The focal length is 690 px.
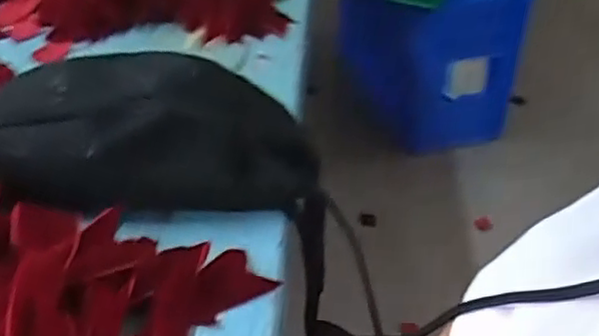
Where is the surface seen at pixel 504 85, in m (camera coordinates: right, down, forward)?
(0.459, -0.186, 1.579)

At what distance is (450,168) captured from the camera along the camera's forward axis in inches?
66.31

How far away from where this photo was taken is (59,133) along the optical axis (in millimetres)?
481

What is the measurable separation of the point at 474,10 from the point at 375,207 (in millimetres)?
462

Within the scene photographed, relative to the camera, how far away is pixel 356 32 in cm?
134.4

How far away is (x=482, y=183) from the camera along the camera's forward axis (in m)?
1.84

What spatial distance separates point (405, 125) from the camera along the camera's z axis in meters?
1.53

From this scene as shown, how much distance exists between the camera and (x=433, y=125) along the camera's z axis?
155.4 centimetres

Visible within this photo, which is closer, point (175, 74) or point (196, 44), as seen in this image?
point (175, 74)

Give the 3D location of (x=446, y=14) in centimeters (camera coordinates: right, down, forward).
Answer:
(28.9, -30.4, 138.0)

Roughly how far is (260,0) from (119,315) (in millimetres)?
465

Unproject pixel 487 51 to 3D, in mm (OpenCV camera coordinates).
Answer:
(390, -243, 1462)

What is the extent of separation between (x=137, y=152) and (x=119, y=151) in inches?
0.51

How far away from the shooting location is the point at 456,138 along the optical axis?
162.3cm

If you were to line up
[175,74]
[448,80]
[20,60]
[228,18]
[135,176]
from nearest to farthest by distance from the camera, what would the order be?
1. [135,176]
2. [175,74]
3. [20,60]
4. [228,18]
5. [448,80]

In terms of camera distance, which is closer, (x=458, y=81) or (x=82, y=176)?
(x=82, y=176)

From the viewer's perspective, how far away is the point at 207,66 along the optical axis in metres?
0.55

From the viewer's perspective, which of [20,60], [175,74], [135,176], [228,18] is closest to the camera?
[135,176]

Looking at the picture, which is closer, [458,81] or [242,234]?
[242,234]

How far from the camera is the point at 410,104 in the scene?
148.4cm

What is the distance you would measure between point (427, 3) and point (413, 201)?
0.49m

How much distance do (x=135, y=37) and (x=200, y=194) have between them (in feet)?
0.85

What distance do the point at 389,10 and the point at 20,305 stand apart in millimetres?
1059
